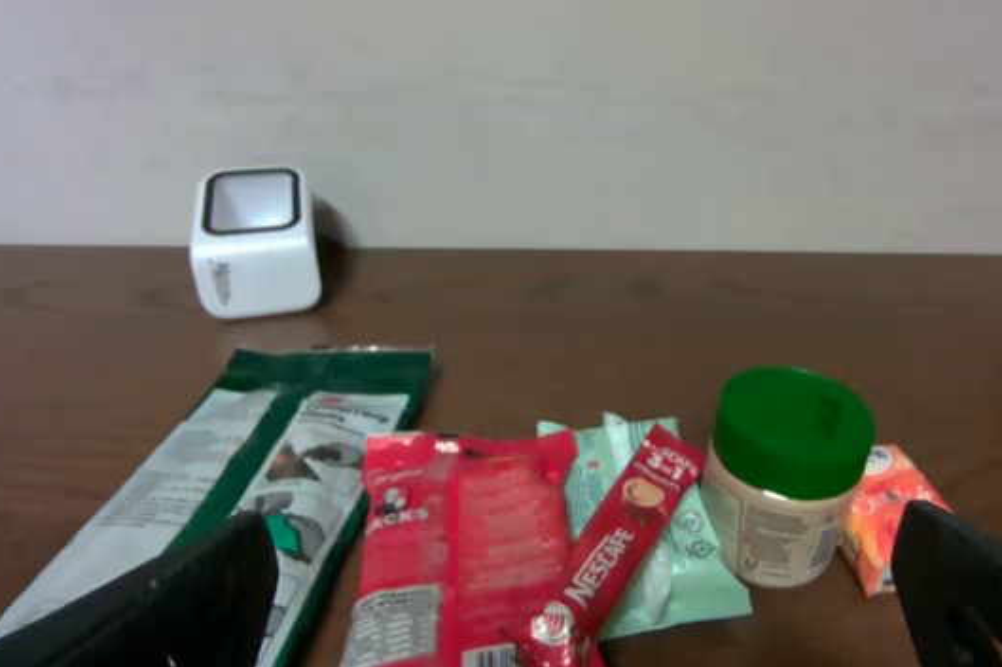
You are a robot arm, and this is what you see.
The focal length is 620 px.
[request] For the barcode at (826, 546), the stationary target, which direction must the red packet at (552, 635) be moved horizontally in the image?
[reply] right
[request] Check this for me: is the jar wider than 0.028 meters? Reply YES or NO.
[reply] YES
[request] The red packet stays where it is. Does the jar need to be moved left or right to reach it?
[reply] left
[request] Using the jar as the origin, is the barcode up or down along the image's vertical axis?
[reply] down
